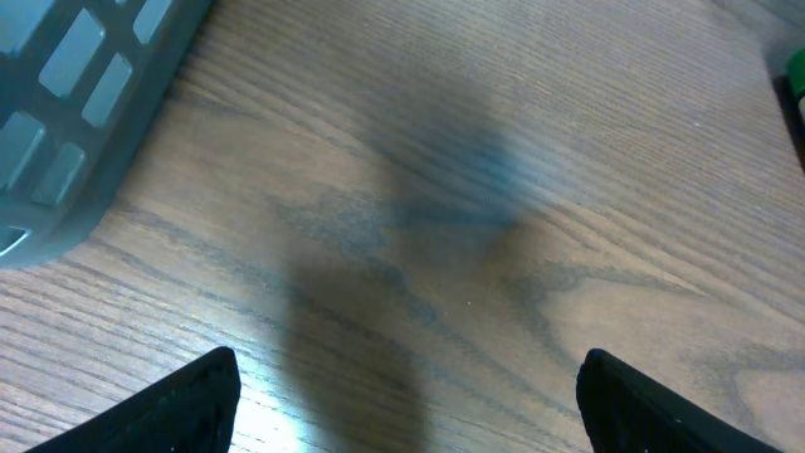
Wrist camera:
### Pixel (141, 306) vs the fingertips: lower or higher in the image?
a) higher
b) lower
a) higher

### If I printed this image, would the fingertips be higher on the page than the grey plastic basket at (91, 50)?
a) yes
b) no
b) no

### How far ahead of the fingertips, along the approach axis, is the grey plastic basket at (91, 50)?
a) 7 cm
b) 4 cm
a) 7 cm

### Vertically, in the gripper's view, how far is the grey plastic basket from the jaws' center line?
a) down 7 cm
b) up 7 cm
b) up 7 cm

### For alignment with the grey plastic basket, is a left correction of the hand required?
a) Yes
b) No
a) Yes

